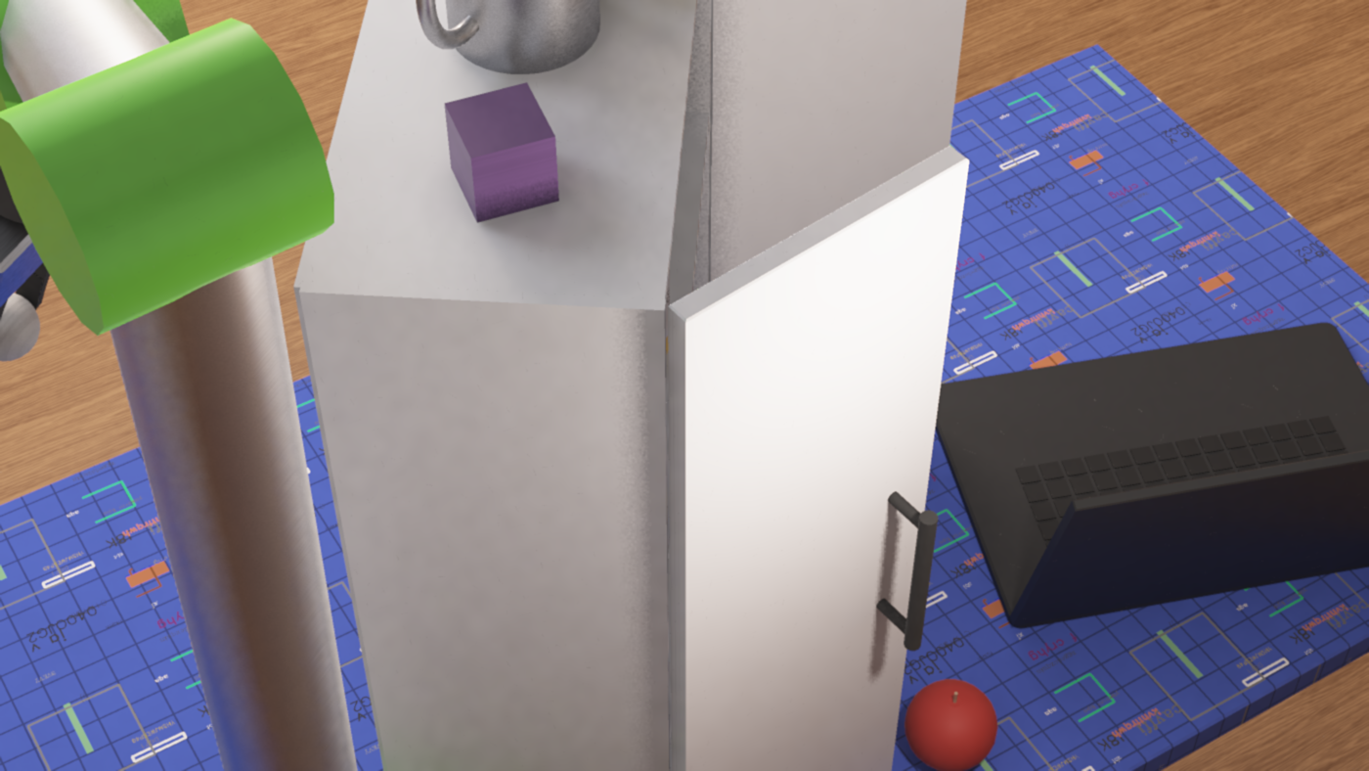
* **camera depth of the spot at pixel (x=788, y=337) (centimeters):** 113
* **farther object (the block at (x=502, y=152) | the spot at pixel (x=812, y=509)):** spot at pixel (x=812, y=509)
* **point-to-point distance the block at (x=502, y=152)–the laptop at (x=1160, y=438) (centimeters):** 86
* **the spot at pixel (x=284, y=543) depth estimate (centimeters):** 100
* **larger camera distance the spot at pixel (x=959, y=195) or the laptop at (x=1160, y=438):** laptop at (x=1160, y=438)
